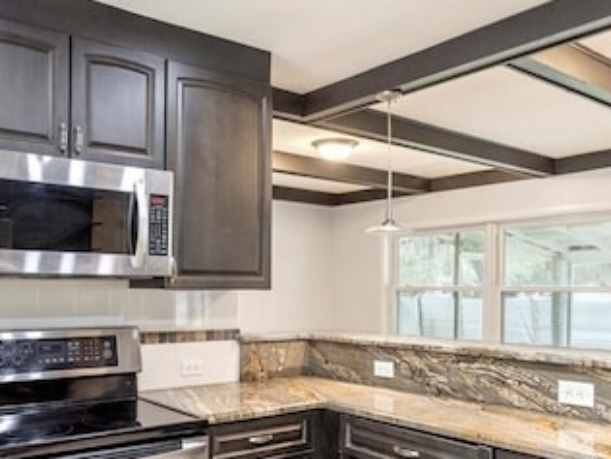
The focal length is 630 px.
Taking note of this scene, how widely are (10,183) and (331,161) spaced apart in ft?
11.7

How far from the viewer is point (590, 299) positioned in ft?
17.4

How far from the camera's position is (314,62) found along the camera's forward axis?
2.94 meters

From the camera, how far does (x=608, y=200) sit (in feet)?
16.8

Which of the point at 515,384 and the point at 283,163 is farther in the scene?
the point at 283,163

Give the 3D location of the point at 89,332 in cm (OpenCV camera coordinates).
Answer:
(-91, 43, 254)

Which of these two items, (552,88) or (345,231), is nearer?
(552,88)

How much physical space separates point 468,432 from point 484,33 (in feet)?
4.92

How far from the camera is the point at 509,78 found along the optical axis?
11.0ft

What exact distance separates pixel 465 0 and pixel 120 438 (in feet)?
6.35

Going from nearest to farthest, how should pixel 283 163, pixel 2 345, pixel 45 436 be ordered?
pixel 45 436
pixel 2 345
pixel 283 163

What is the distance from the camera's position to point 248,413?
242cm

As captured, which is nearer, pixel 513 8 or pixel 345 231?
pixel 513 8

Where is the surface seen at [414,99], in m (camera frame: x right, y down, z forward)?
(0.60, -0.72, 3.66)

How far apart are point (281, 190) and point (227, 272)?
13.5ft

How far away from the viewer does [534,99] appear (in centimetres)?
374

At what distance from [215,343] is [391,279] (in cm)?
411

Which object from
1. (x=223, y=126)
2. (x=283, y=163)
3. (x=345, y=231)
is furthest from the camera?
(x=345, y=231)

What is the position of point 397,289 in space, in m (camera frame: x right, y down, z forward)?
(0.98, 0.66, 6.88)

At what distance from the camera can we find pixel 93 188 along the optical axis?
2.27 m

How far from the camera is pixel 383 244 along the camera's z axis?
6.91 metres

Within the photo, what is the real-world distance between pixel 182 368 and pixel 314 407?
688 mm

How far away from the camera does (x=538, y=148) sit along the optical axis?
503 cm
